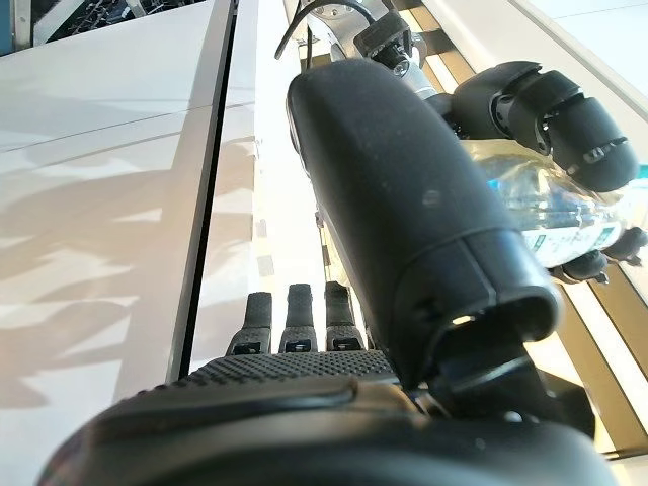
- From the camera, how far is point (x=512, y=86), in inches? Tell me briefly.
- Point (x=512, y=86) sits 5.3 inches from the camera.
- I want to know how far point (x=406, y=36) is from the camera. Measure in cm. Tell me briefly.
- Point (x=406, y=36) lies at roughly 21.7 centimeters from the camera.
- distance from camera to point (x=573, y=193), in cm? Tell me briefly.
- The distance from the camera to point (x=573, y=193) is 12.1 centimeters.
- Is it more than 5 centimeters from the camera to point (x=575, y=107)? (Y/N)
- Y
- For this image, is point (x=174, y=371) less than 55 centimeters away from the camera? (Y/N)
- Y
